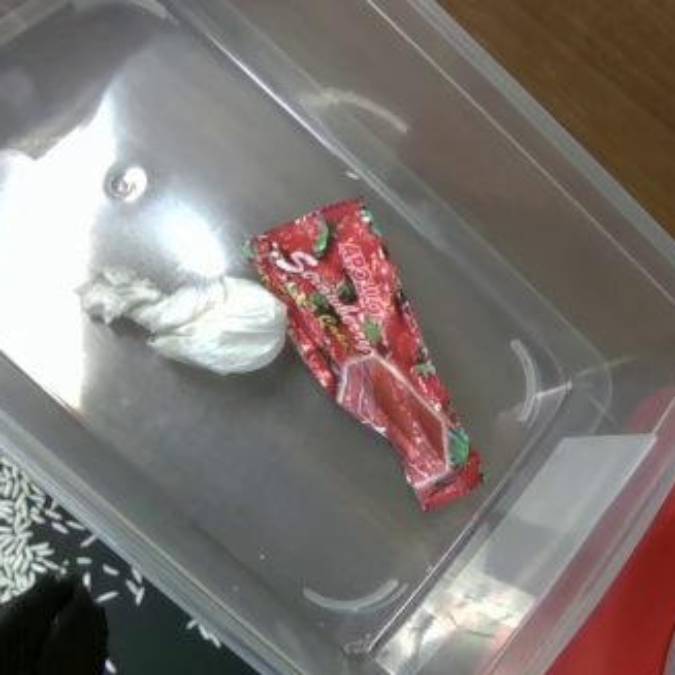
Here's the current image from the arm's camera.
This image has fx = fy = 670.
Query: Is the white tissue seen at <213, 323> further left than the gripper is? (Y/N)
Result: Y
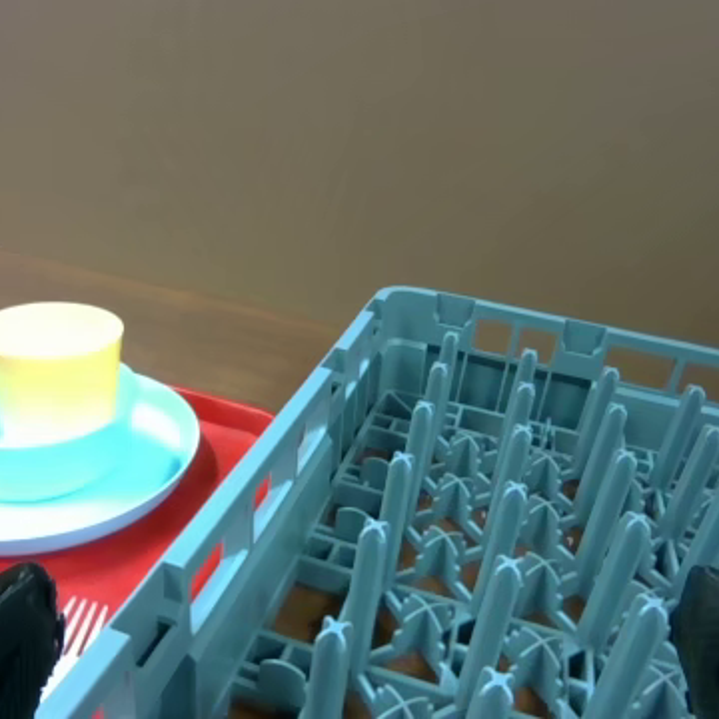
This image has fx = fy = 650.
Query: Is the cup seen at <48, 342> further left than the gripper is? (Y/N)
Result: Y
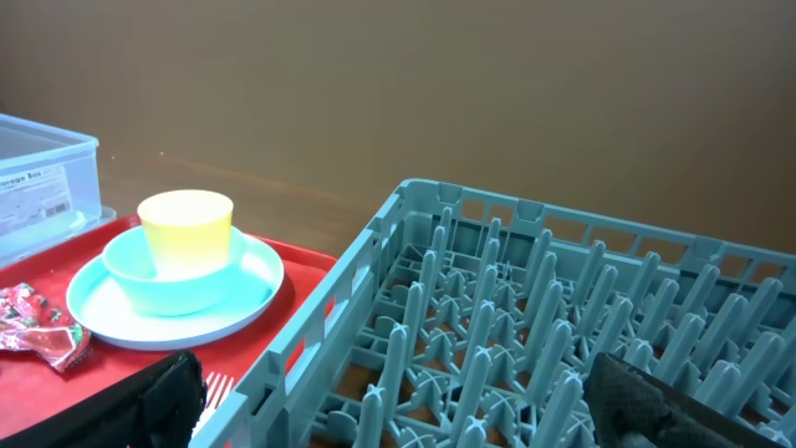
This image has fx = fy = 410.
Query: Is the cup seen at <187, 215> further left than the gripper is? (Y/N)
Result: Y
